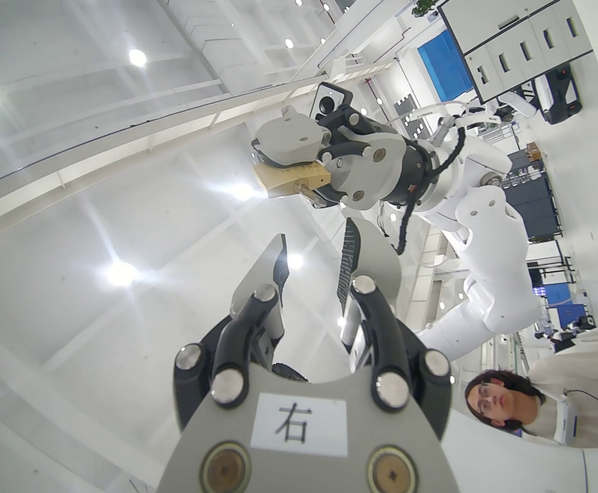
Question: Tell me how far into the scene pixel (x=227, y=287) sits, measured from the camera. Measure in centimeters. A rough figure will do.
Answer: The camera sees pixel (x=227, y=287) at a depth of 453cm.

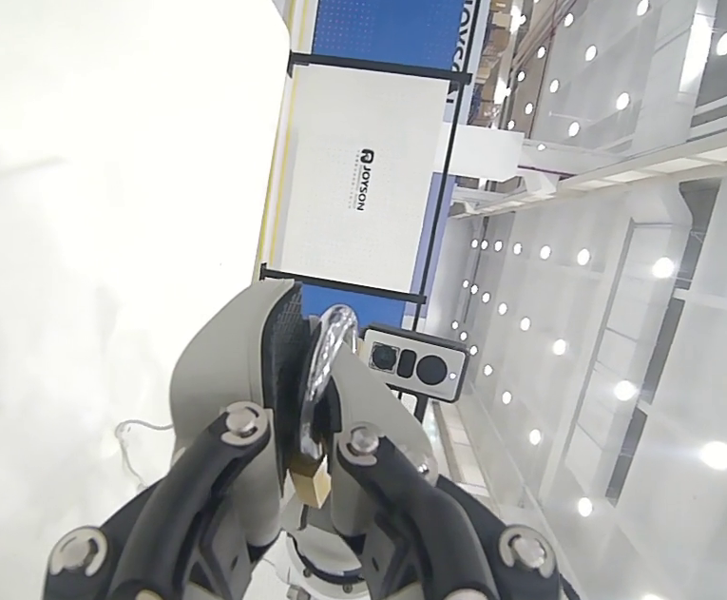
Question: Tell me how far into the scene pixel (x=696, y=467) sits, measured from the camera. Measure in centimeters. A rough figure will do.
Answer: The camera sees pixel (x=696, y=467) at a depth of 446cm.

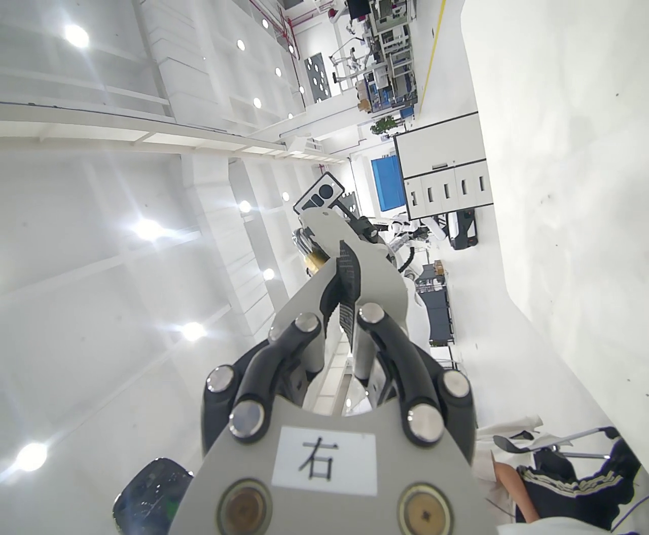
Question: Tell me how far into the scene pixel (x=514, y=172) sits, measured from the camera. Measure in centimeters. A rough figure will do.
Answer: The camera sees pixel (x=514, y=172) at a depth of 40cm.

